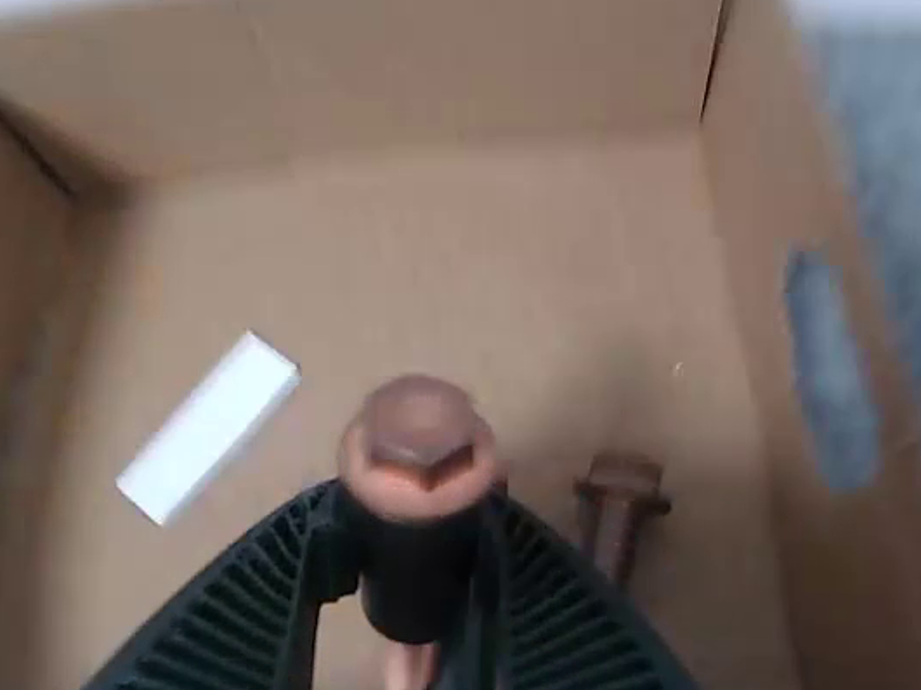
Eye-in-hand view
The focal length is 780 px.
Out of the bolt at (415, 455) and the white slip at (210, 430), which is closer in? The bolt
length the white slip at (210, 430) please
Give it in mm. Approximately 52 mm
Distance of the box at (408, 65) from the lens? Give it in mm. Approximately 201 mm
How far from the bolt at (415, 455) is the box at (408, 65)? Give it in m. Approximately 0.134 m
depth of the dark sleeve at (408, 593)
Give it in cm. Approximately 12.0 cm
